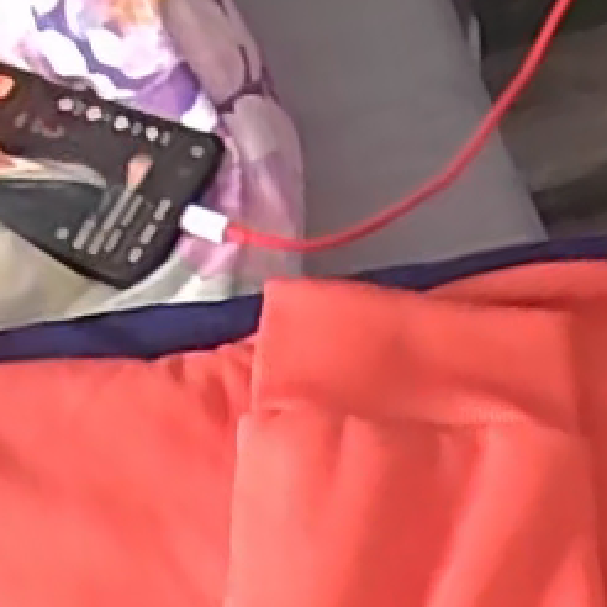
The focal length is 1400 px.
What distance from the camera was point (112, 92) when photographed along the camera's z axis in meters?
0.605

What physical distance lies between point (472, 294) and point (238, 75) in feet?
0.629

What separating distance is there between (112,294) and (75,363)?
10.3 centimetres

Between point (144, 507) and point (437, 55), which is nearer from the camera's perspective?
point (144, 507)

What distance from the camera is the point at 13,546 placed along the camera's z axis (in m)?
0.445

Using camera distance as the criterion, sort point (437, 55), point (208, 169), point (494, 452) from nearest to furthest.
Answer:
point (494, 452), point (208, 169), point (437, 55)

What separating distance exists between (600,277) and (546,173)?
0.669 m

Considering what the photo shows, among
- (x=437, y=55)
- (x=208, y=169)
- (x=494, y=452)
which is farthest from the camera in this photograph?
(x=437, y=55)

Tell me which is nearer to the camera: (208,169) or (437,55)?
(208,169)

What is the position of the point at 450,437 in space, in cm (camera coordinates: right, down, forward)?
(4.7, 4.3, 44.2)

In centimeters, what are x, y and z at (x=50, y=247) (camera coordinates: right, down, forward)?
(-10.3, -2.2, 57.3)

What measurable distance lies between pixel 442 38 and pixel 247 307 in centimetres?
27.9

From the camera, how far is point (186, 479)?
45.6 centimetres

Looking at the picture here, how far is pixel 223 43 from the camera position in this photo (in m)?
0.624

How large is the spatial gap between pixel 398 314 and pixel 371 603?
0.102m

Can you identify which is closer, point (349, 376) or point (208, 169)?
point (349, 376)

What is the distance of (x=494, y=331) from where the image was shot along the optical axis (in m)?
0.463

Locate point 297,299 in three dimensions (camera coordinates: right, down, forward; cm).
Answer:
(-0.2, -0.1, 46.6)

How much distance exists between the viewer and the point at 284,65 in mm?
702

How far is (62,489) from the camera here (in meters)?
0.450

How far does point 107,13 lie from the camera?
60.2 centimetres

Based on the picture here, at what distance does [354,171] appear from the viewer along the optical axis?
69.9 centimetres

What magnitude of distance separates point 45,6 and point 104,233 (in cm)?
10.6
